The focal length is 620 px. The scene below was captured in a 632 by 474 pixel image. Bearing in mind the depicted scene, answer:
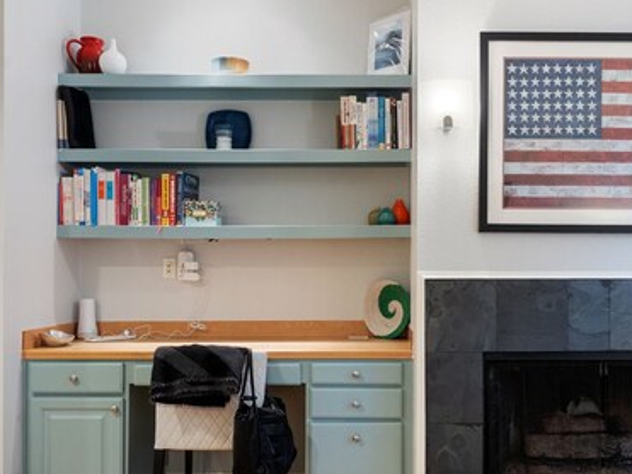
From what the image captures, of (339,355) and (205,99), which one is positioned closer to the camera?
(339,355)

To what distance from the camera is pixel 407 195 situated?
11.2 feet

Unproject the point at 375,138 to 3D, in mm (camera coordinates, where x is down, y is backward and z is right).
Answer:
(-492, -3166, 306)

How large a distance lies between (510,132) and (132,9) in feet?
7.29

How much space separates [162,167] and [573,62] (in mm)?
2154

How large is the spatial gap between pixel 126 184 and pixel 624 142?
241cm

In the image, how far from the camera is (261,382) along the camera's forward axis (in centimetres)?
274

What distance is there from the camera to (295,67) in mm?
3526

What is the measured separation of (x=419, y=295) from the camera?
8.90ft

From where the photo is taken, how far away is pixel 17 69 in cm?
303

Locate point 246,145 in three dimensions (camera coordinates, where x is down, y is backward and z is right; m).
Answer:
(-0.48, -3.43, -0.36)

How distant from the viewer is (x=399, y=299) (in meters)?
3.26

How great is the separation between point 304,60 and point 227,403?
1.91 meters

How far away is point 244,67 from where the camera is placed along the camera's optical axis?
3304 mm

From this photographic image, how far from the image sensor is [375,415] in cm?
282

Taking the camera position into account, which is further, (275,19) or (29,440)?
(275,19)

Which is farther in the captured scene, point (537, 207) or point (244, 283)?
point (244, 283)

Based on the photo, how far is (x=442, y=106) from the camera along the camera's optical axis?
106 inches

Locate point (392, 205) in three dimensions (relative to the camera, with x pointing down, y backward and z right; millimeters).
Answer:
(-168, -3342, 416)

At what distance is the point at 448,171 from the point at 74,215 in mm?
1913

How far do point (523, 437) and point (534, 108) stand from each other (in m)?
1.49
